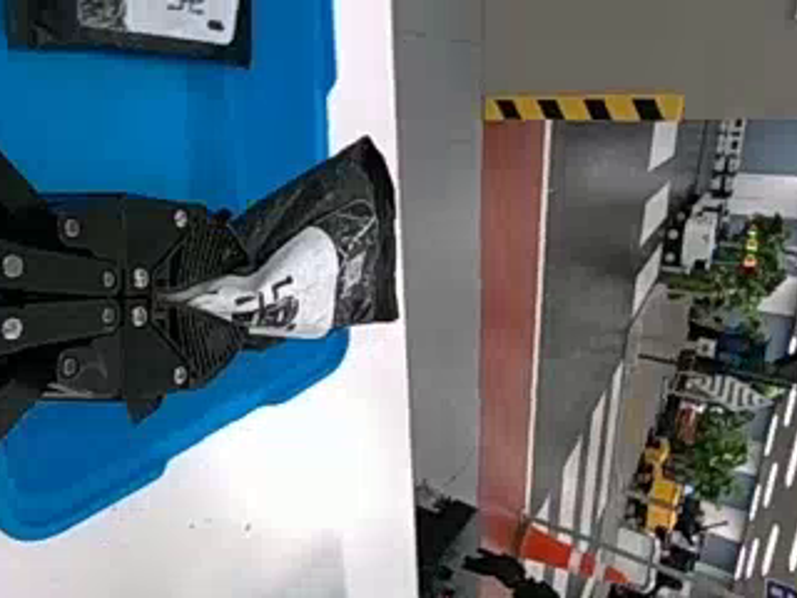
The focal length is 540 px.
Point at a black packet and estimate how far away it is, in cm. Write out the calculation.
Location: (173, 28)
Endpoints: (8, 33), (250, 33)
Apparent size = 250 − 8 = 242 px
True size ≈ 13.3 cm
Distance from the camera = focal length × true size ÷ apparent size = 540 × 13.3 ÷ 242 = 29.7 cm
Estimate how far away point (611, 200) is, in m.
4.896
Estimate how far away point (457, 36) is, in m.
2.084
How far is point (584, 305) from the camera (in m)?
4.656
